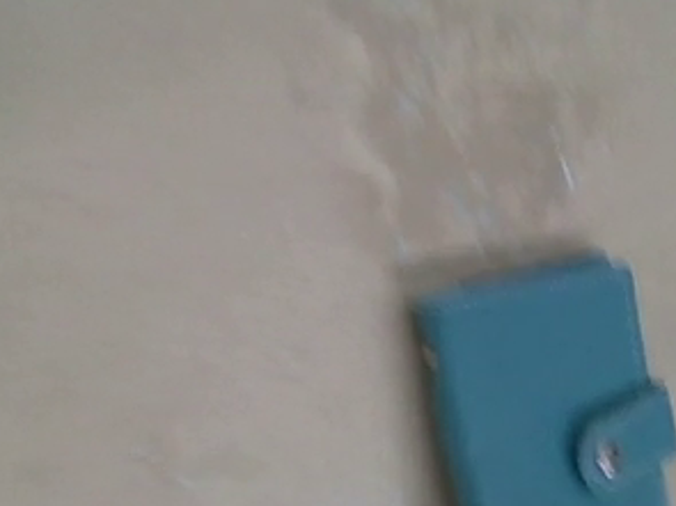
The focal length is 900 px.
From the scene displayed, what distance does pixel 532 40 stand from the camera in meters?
0.273

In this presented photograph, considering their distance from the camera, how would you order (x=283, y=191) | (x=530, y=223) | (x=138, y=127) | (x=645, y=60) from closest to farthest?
1. (x=138, y=127)
2. (x=283, y=191)
3. (x=530, y=223)
4. (x=645, y=60)

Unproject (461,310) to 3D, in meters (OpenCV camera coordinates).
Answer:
(0.032, 0.015, 0.234)

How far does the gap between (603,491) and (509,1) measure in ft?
0.470

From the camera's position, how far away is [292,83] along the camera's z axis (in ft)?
0.732

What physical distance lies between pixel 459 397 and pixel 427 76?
0.087m

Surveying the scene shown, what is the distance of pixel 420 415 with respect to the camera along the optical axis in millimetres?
241

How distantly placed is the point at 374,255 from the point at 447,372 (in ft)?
0.117

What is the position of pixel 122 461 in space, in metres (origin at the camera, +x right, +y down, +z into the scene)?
(-0.047, 0.046, 0.192)

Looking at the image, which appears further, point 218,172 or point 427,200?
point 427,200

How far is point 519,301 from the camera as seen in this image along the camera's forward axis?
0.801 feet

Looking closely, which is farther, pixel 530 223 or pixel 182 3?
pixel 530 223

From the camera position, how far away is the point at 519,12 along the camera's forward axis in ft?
0.886

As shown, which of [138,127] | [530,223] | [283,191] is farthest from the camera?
[530,223]

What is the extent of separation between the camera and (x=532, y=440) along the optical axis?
0.793ft

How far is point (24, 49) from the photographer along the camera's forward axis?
0.185 m

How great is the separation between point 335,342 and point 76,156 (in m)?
0.079

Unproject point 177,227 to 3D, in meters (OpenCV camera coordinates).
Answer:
(-0.037, -0.006, 0.203)

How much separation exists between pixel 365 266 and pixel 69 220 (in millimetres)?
79

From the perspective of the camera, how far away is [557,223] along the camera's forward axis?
10.84 inches

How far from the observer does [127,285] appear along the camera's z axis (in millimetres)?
195

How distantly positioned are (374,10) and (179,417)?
117 mm
